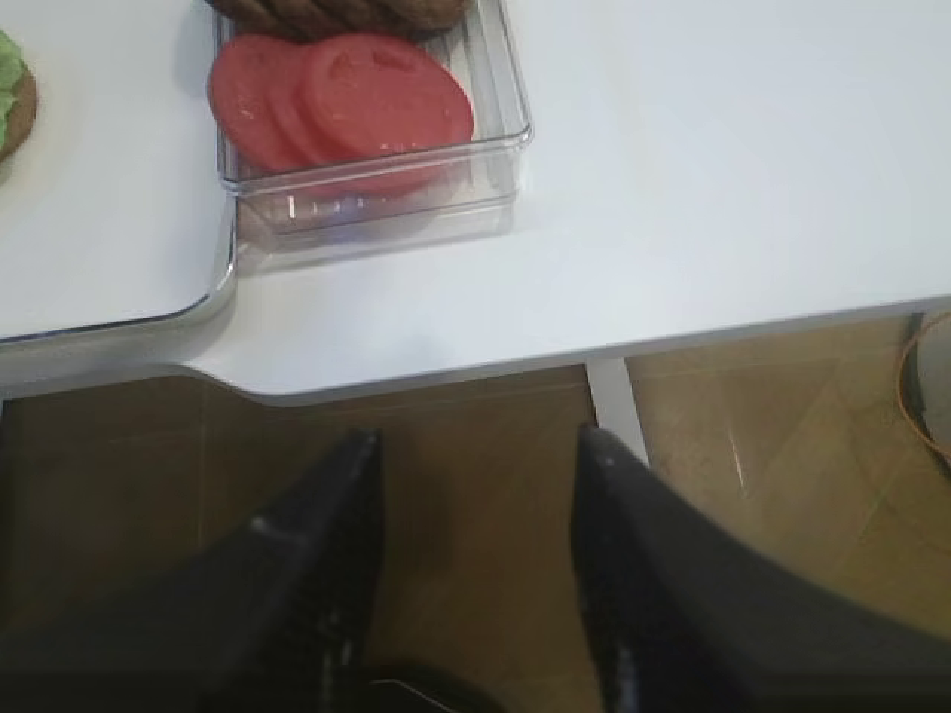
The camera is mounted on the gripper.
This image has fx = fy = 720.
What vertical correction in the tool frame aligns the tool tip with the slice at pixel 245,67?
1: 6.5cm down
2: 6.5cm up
2: 6.5cm up
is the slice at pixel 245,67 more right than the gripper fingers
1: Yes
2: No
2: No
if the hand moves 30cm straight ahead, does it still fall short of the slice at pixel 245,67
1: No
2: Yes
1: No
